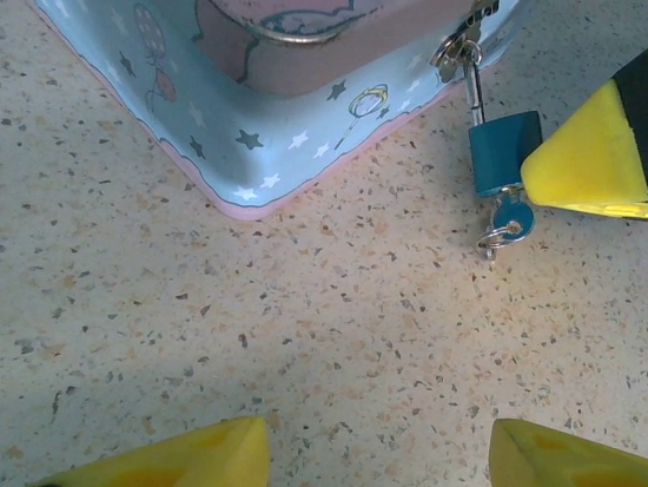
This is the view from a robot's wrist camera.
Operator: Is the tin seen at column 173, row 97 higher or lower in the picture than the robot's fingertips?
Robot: higher
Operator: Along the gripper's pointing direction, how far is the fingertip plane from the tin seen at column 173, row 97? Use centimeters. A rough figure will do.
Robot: 6 cm
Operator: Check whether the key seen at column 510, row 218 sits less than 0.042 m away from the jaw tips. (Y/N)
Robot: N
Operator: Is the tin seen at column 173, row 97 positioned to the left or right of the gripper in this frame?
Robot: left
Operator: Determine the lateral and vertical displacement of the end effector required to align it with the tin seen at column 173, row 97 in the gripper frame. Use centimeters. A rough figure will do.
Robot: 5 cm left, 6 cm up
